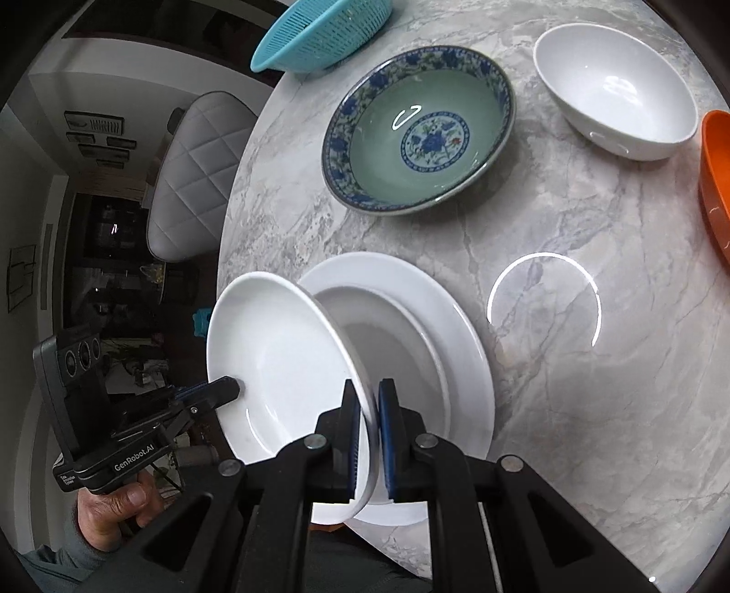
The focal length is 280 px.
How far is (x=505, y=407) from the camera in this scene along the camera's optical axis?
15.4cm

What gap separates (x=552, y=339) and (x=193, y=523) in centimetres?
18.3

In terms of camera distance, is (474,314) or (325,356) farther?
(474,314)

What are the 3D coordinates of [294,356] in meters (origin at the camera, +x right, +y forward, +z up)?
(-0.044, 0.165, -0.025)

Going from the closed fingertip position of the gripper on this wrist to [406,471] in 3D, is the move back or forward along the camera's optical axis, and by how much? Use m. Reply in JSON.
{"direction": "back", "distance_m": 0.060}

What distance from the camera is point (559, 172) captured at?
0.130 m

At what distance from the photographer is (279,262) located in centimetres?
30.8

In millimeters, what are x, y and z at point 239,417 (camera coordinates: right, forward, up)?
(-99, 192, -79)

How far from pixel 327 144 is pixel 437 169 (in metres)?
0.088

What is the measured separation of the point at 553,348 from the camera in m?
0.136

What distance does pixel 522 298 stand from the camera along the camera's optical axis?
5.90 inches

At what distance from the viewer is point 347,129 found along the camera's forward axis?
19.2 centimetres

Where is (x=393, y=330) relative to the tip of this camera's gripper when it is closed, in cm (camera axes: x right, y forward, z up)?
(1.5, 4.2, 2.8)

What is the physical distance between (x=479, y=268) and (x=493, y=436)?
0.361 ft

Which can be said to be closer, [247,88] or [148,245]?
[148,245]

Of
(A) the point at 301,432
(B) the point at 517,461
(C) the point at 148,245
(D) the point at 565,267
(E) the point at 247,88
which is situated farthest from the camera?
(E) the point at 247,88

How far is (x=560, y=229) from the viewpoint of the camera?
0.437 ft

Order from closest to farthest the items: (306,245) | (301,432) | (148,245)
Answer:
(301,432) < (306,245) < (148,245)

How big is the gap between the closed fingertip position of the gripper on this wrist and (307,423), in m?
0.060

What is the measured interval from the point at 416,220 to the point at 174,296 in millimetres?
3436

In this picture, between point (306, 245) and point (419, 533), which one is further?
point (306, 245)

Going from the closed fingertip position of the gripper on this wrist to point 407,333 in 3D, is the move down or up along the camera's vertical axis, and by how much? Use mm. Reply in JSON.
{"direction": "up", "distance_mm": 26}

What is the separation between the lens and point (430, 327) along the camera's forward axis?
16.7cm

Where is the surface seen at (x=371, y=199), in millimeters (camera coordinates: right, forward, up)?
(3, 174, 77)

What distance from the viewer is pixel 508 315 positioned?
156 millimetres

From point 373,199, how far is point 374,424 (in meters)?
0.139

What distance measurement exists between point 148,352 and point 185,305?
5.082 feet
